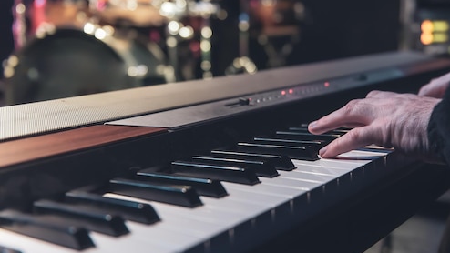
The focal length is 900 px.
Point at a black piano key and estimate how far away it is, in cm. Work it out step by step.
Location: (84, 217)
Edges: (34, 202), (127, 229)
Size in pixels = √((127 − 34)² + (229 − 202)²) = 97 px
Real size ≈ 8.1 cm
Distance from the camera = focal length × real size / size in pixels = 900 × 8.1 / 97 = 75.2 cm
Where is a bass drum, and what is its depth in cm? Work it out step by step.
Location: (81, 65)
Edges: (5, 73), (165, 56)
Size in pixels = √((165 − 5)² + (73 − 56)²) = 161 px
Real size ≈ 46.1 cm
Distance from the camera = focal length × real size / size in pixels = 900 × 46.1 / 161 = 257.7 cm
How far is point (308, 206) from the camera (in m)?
0.84
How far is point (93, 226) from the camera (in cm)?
74.7
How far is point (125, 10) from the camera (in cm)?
327.4
